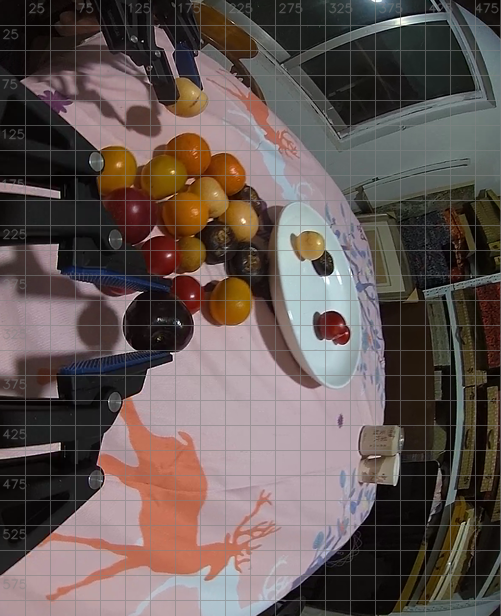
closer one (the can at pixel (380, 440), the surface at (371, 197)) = the can at pixel (380, 440)
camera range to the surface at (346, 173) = 142 centimeters
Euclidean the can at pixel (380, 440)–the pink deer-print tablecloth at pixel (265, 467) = 33 centimeters
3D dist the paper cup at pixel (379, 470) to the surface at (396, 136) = 158 centimeters
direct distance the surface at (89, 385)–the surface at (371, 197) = 187 centimeters
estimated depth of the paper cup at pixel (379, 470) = 41 centimeters
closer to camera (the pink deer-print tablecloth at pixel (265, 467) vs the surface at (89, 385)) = the surface at (89, 385)
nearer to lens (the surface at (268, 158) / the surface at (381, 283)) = the surface at (268, 158)
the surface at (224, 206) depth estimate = 22 centimeters
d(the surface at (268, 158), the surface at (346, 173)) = 135 centimeters
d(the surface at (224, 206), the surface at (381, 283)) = 140 centimeters
